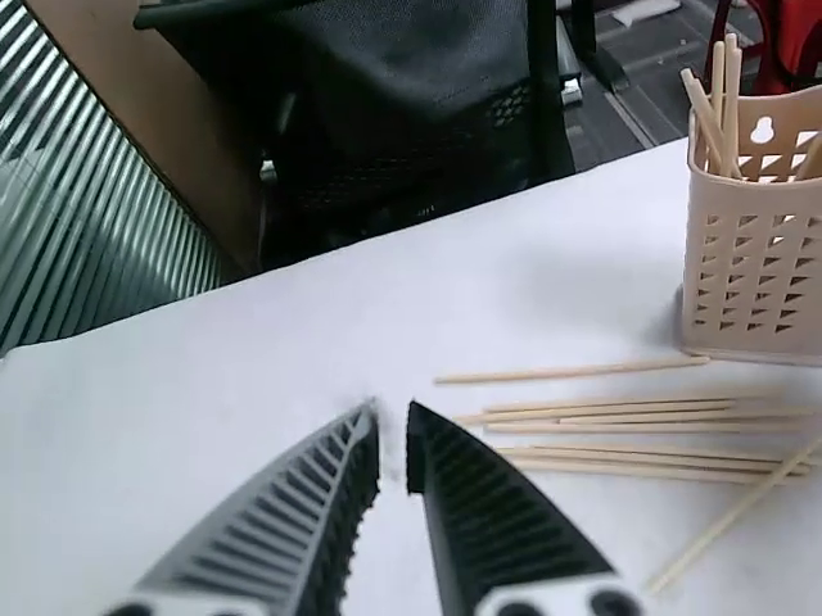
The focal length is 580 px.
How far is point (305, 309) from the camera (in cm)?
54.2
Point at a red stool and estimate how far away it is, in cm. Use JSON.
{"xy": [789, 50], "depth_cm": 131.5}
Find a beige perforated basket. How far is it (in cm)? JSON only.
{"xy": [752, 288], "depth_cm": 34.5}
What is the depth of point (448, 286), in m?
0.510
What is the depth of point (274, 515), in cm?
9.6
